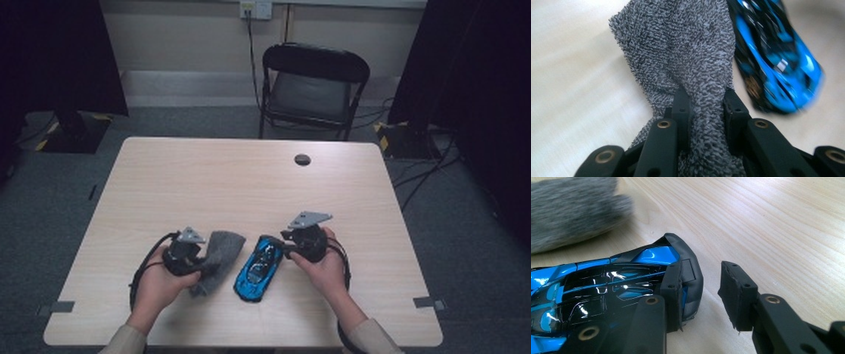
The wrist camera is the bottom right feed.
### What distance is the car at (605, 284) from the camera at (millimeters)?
91 millimeters.

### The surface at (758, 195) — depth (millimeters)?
204 millimeters.

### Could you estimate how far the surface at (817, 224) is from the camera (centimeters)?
17.7 centimeters.

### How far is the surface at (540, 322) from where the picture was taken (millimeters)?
102 millimeters.

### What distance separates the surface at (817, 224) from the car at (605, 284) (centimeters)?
21.6 centimeters.

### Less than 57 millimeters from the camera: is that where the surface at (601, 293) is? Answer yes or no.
No.

